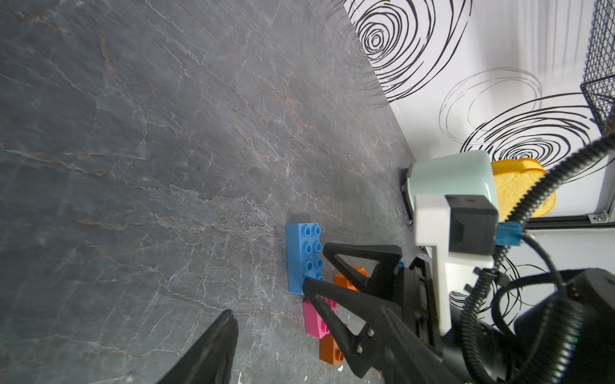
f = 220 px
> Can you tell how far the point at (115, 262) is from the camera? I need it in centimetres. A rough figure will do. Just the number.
12
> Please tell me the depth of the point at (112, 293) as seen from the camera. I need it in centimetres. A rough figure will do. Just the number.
12
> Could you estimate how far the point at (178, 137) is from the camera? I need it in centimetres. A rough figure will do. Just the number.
16
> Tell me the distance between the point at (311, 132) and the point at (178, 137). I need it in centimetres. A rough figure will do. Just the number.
16
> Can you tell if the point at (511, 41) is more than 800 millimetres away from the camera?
No
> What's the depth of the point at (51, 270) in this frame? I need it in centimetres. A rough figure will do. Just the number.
11
